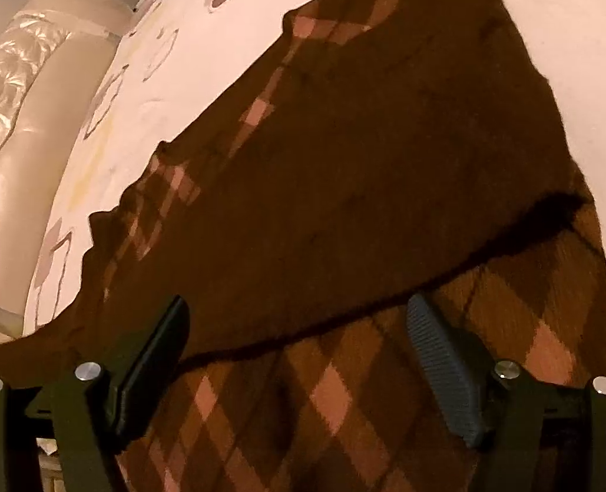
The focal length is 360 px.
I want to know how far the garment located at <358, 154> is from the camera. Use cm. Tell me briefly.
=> About 15.9 centimetres.
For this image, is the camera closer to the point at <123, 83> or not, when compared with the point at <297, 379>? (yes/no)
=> No
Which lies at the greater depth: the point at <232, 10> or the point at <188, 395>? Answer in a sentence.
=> It's the point at <232, 10>.
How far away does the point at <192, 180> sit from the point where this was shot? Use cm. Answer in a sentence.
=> I'd estimate 26.4 centimetres.
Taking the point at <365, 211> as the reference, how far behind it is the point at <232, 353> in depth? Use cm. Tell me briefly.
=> Estimated 3.1 centimetres.
